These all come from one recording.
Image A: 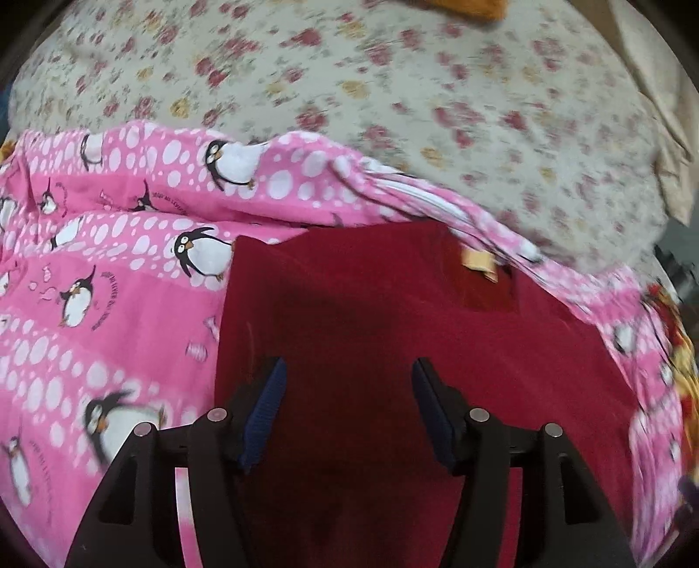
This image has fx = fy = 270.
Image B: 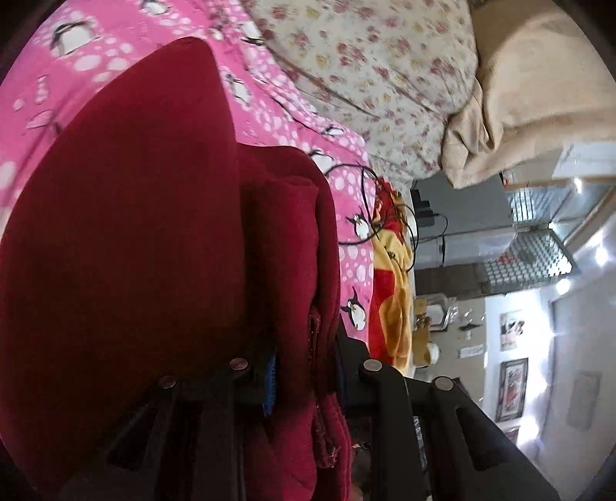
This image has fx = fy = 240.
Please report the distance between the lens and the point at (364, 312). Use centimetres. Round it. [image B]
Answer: Approx. 32 cm.
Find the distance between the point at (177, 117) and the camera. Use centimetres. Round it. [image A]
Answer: Approx. 18 cm.
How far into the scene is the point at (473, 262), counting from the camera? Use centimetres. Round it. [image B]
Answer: Approx. 117 cm.
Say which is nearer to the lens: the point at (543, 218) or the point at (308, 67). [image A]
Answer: The point at (308, 67).
